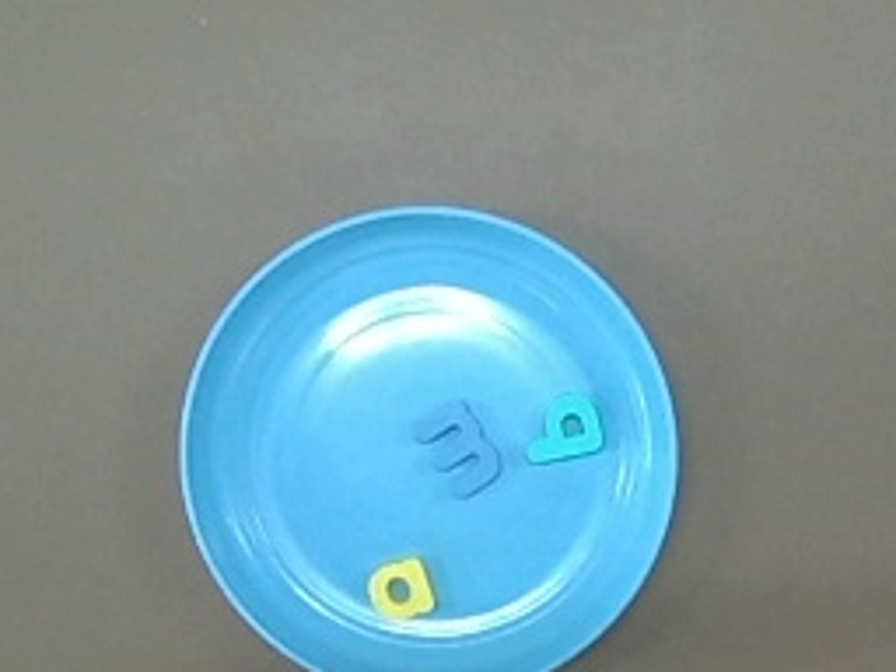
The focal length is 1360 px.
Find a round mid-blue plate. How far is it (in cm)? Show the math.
Pixel: (428, 407)
Endpoints: (183, 453), (677, 453)
Size in the image = 677 - 183 = 494 px
True size ≈ 19.7 cm
Distance from the camera = focal length * true size / size in the image = 1360 * 19.7 / 494 = 54.2 cm
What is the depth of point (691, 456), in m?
0.56
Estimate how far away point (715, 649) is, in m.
0.57
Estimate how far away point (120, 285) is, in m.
0.56
